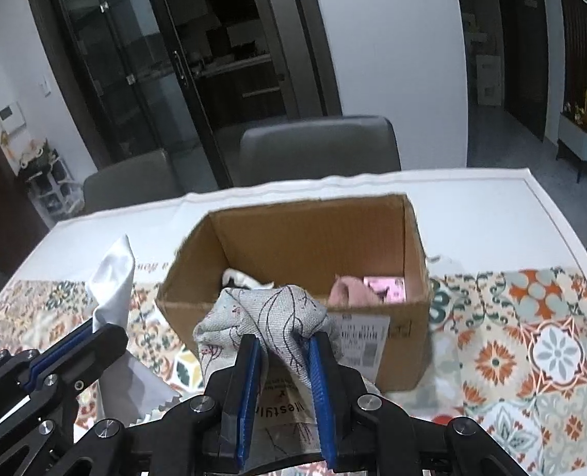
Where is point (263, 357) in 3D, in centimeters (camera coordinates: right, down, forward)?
(-1.0, 4.2, 10.6)

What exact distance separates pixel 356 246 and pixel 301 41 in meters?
1.29

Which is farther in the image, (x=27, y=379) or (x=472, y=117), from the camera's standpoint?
(x=472, y=117)

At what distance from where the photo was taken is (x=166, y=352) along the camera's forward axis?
15.85 inches

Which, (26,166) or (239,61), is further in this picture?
(239,61)

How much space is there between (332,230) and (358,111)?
1.16 meters

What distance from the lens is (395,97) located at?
1257 mm

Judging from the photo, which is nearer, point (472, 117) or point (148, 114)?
point (148, 114)

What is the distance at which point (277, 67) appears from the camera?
1493 mm

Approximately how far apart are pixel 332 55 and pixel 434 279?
115.0 centimetres

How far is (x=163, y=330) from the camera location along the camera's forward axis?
0.44 meters

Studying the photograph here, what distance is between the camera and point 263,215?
1.164ft

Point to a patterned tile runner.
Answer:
(547, 347)

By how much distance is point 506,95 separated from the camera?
8.503 ft

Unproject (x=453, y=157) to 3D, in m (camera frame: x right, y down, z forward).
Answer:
(0.775, -0.399, 1.379)

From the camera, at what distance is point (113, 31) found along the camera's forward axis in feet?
4.17

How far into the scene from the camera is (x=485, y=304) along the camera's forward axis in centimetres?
34.8

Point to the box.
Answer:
(315,234)

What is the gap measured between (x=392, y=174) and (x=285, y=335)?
582mm
